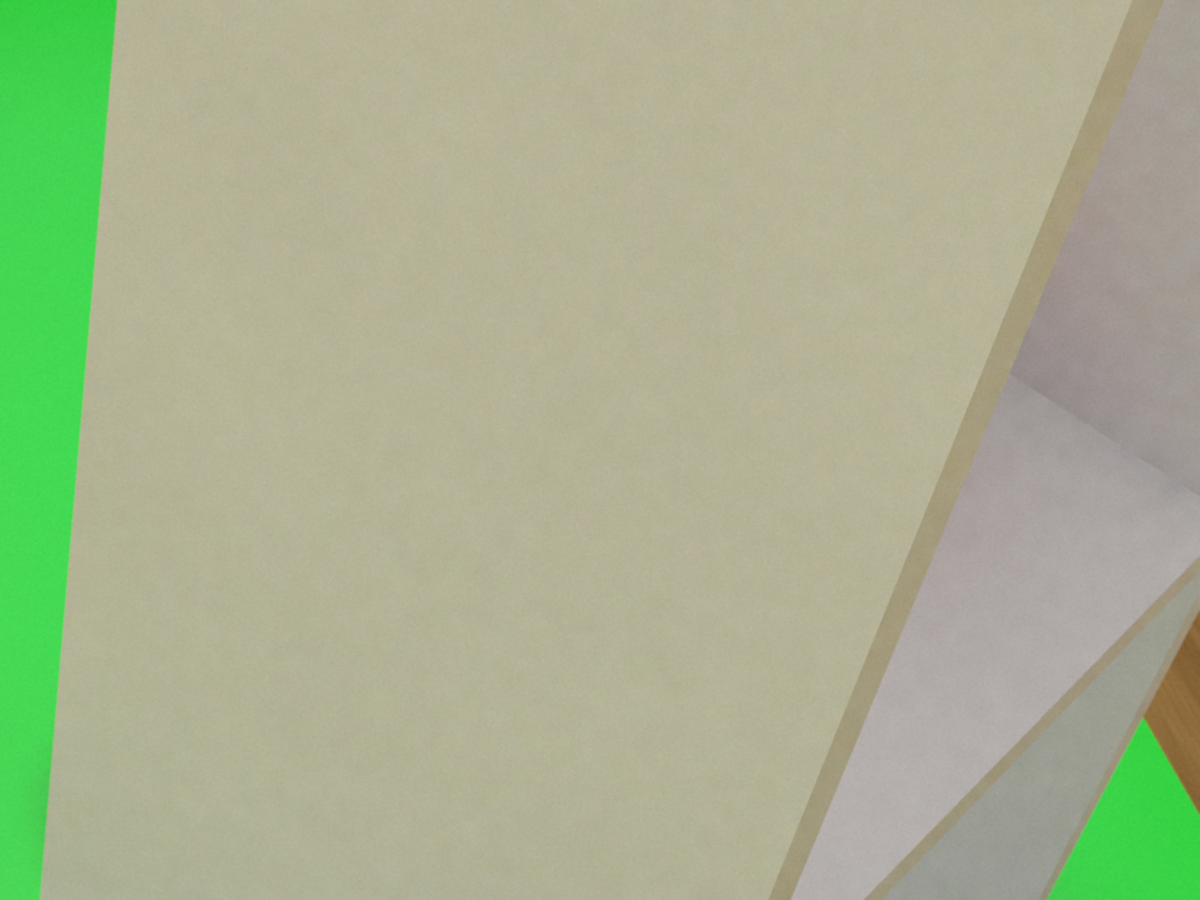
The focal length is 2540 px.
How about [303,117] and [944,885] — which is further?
[944,885]

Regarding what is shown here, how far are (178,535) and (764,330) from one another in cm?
16.7

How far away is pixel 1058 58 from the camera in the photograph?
0.325 meters

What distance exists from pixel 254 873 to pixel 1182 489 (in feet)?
0.808

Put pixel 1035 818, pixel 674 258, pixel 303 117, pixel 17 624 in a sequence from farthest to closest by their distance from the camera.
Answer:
pixel 17 624, pixel 1035 818, pixel 303 117, pixel 674 258

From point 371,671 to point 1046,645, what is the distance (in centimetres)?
17.3

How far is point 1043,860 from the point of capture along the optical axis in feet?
2.348

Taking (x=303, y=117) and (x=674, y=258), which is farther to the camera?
(x=303, y=117)

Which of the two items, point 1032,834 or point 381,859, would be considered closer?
point 381,859

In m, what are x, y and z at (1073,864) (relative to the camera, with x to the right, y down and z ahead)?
(0.166, 0.145, 0.891)

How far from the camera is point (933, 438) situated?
367 mm

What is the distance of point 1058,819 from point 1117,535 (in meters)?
0.127

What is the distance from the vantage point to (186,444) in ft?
1.593

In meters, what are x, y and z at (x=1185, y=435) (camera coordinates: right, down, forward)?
(0.143, -0.004, 0.619)

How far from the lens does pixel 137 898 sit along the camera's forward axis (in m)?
0.579

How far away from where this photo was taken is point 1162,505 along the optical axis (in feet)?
2.032

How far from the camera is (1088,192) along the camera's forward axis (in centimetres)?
60.5

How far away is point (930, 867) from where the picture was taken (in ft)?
2.448

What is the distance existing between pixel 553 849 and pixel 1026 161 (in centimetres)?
18.7

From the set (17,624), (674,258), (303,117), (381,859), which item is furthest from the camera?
(17,624)

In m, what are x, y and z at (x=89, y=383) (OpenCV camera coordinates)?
(-0.100, -0.013, 0.497)

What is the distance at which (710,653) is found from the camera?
418mm

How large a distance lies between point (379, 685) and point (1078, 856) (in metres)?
0.474
